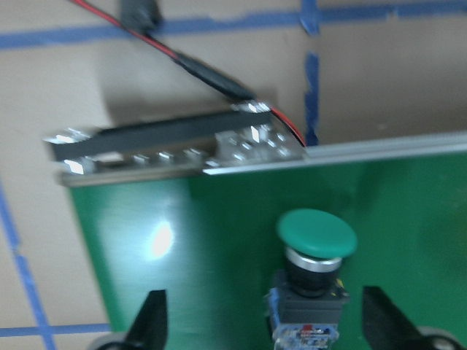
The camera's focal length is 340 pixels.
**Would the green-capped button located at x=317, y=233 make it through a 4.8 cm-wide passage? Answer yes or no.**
Yes

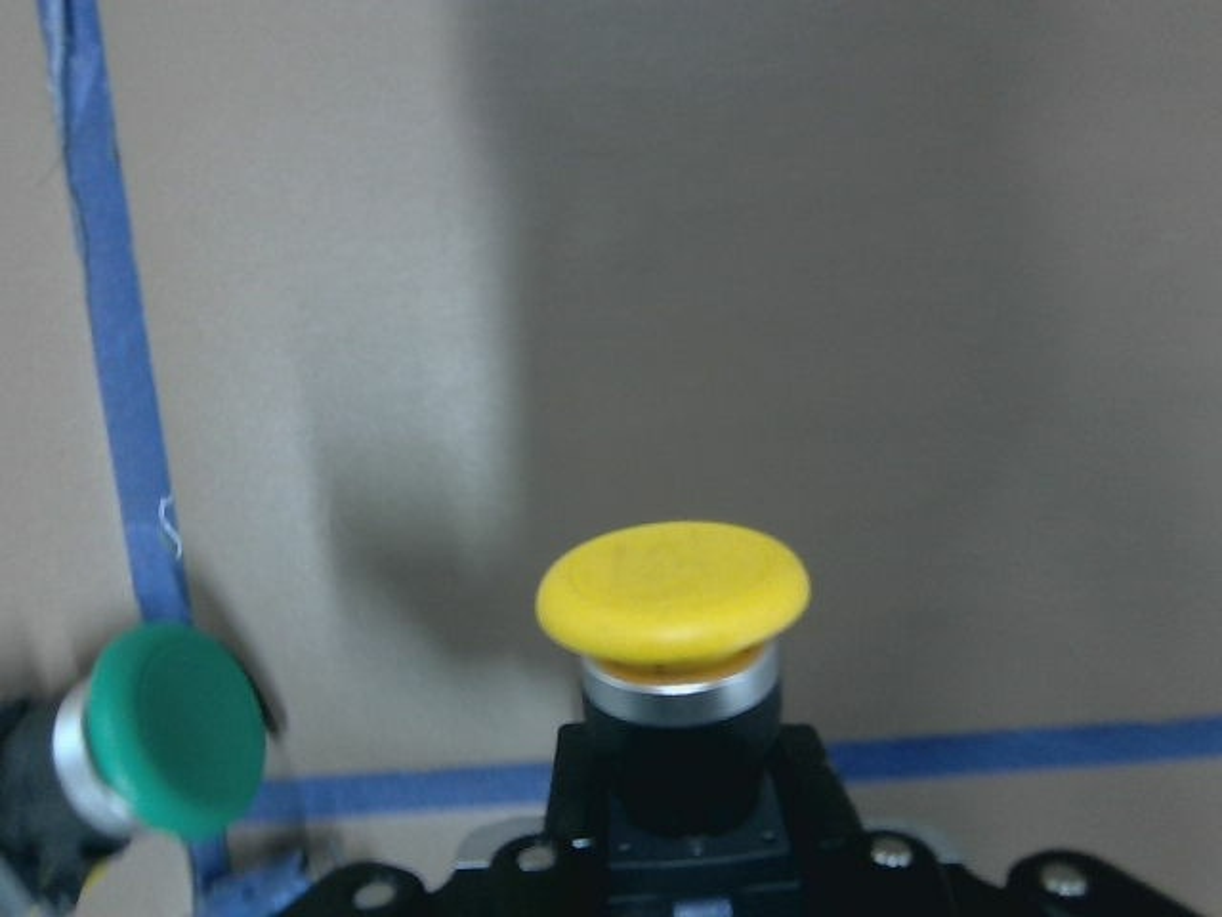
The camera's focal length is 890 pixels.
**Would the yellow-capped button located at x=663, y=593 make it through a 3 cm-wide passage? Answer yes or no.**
No

